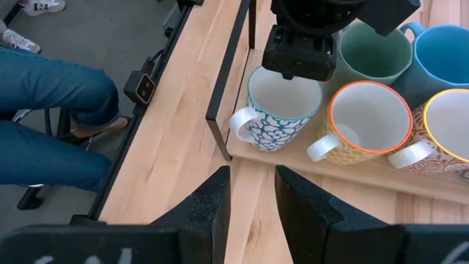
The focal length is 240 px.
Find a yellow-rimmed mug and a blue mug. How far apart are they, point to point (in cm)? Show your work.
Yellow-rimmed mug: pixel (434, 152), depth ~ 24.6 cm
Blue mug: pixel (267, 123), depth ~ 25.7 cm
Gap across the image ~ 17.7 cm
Depth gap = 25.7 - 24.6 = 1.1 cm
Total distance = sqrt(gap across the image**2 + depth gap**2) = sqrt(17.7**2 + 1.1**2) = 17.7 cm
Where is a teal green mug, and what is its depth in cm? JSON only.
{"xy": [374, 55], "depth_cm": 33.2}
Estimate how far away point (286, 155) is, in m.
0.360
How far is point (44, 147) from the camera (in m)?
0.744
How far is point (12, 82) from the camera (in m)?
0.649
